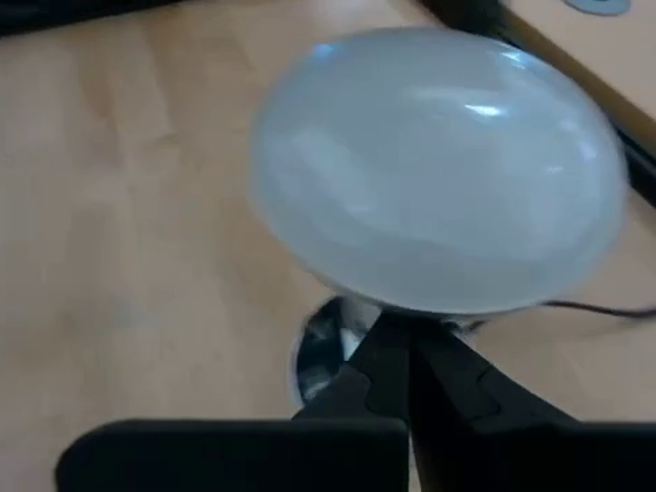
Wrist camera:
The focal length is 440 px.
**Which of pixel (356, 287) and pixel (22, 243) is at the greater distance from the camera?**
pixel (22, 243)

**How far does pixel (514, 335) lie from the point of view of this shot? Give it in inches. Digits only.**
10.0

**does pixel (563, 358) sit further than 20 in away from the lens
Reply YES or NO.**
NO

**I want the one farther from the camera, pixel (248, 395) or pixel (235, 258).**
pixel (235, 258)

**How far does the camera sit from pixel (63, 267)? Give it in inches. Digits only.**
12.1

